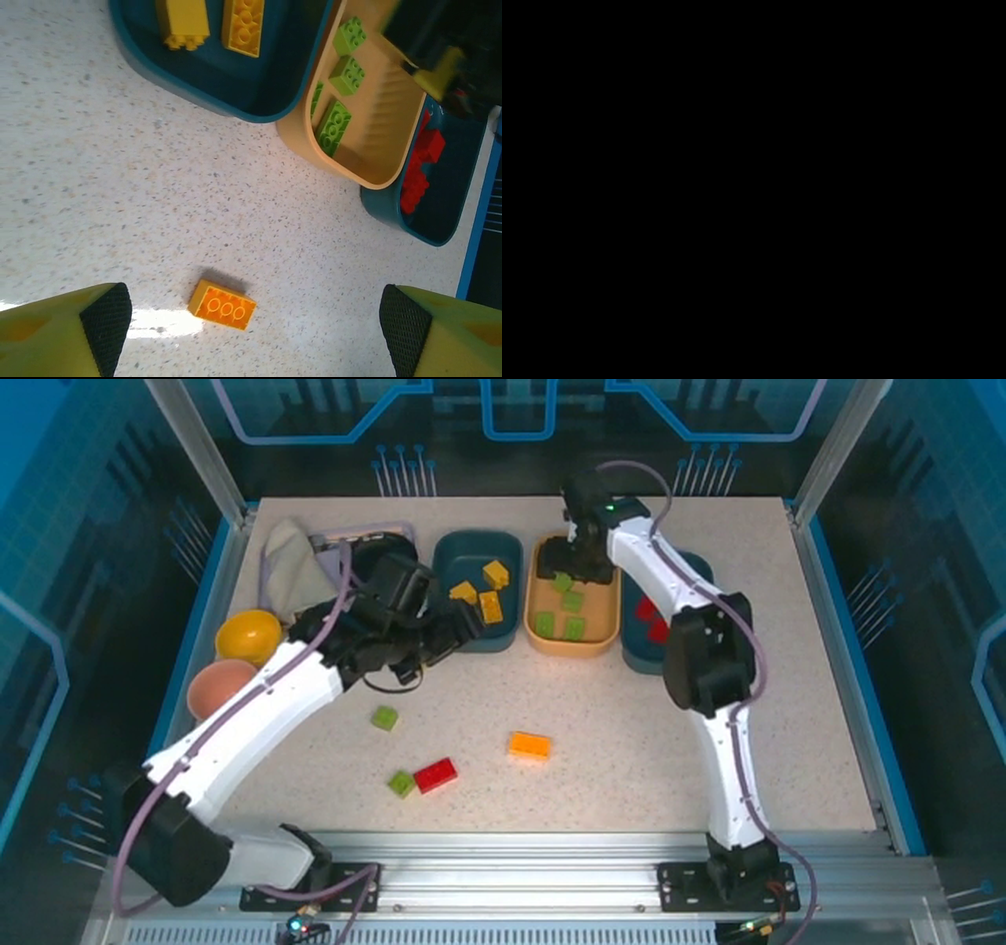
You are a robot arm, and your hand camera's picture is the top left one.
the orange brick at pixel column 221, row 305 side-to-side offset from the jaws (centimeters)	left by 3.3
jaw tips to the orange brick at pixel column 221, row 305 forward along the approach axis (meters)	0.145
